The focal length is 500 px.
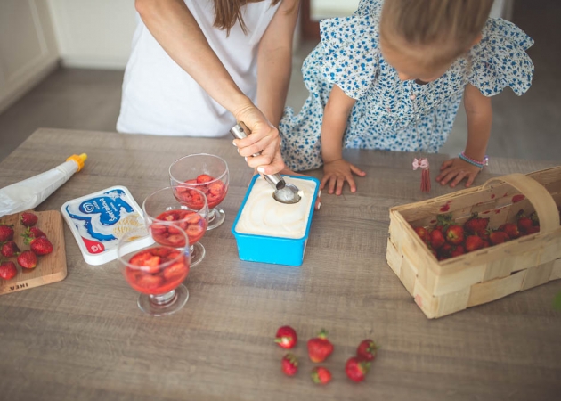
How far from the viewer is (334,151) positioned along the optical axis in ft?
4.50

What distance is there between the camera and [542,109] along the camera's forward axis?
326cm

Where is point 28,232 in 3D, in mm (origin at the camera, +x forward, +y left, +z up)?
(1077, 542, -68)

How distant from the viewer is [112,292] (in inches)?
39.1

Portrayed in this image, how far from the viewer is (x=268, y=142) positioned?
3.76ft

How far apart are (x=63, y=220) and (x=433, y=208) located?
2.73ft

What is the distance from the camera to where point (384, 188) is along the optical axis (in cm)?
127

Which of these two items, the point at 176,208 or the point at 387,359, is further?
the point at 176,208

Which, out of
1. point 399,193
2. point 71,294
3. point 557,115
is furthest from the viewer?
point 557,115

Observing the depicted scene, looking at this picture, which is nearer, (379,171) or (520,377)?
(520,377)

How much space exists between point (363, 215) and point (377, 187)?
0.13 metres

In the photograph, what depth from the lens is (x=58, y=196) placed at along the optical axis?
1.25m

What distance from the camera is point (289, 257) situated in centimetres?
103

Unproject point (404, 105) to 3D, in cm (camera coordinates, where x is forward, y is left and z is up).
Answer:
(136, -34, 26)

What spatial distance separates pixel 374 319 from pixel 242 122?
54cm

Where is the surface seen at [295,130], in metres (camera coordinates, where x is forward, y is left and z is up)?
(1.48, -0.04, 0.21)

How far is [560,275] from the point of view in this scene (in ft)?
3.29

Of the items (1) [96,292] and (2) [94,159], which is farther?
(2) [94,159]

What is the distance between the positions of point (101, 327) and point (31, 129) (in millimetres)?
2586

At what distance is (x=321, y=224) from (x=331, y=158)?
0.91 feet

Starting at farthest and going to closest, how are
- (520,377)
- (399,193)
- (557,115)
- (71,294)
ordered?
(557,115) > (399,193) > (71,294) > (520,377)

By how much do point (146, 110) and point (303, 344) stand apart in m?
1.02

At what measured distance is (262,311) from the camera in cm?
94
